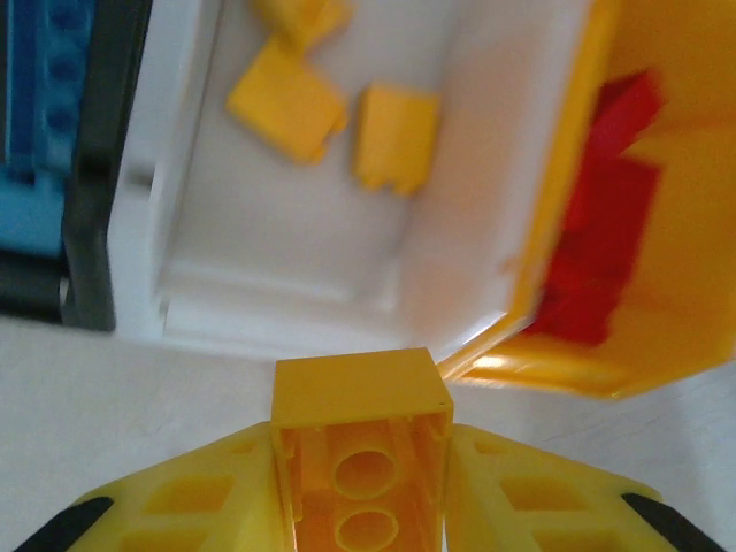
Input: I need to know: is point (x=138, y=136) over 1.9 inches from the camera?
a: Yes b: No
Output: a: Yes
Input: I need to know: is point (x=292, y=265) over 4 inches from the camera?
a: No b: Yes
Output: b: Yes
Input: I need to know: is point (x=123, y=133) over 3 inches from the camera?
a: No b: Yes
Output: b: Yes
Input: I need to know: is point (x=444, y=197) over 10 inches from the camera?
a: Yes b: No
Output: b: No
Input: I need to know: is point (x=155, y=60) over 1.7 inches from the camera?
a: No b: Yes
Output: b: Yes
